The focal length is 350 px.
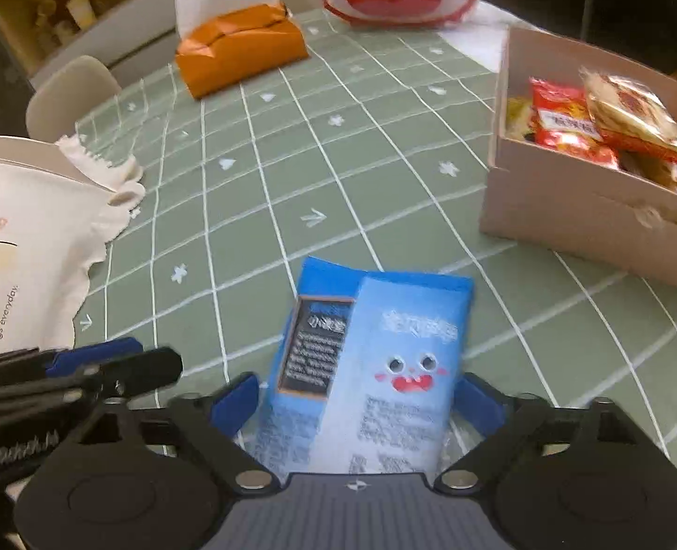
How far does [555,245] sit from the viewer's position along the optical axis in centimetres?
17.1

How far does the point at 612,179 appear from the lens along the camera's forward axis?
11.9 cm

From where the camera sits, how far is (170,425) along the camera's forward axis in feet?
0.25

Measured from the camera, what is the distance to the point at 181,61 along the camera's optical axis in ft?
1.07

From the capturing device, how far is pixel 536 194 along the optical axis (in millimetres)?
149

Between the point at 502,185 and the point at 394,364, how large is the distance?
0.335 feet

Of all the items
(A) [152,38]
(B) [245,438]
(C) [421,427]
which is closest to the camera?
(C) [421,427]

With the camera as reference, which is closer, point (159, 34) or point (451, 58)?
point (451, 58)

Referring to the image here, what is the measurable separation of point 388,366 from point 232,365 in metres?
0.09

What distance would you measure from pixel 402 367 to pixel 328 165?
16.8 centimetres

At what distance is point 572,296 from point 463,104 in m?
0.19

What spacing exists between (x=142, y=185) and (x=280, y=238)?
0.620 ft

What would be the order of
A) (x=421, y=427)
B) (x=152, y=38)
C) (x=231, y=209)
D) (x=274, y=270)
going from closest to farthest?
(x=421, y=427) → (x=274, y=270) → (x=231, y=209) → (x=152, y=38)

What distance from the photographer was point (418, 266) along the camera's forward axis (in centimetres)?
18.7

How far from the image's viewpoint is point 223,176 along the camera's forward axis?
10.57 inches

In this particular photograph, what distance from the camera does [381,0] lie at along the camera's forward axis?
344mm

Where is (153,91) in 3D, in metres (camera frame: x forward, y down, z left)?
(0.423, -0.280, 0.281)

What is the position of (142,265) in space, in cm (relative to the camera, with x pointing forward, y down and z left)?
(23.8, -0.9, 15.0)

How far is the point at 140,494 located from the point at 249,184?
0.24 metres

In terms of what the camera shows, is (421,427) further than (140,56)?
No

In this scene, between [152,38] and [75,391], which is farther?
[152,38]

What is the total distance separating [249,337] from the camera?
0.613ft

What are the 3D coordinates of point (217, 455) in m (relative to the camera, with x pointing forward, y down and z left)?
(0.061, 0.036, 0.025)
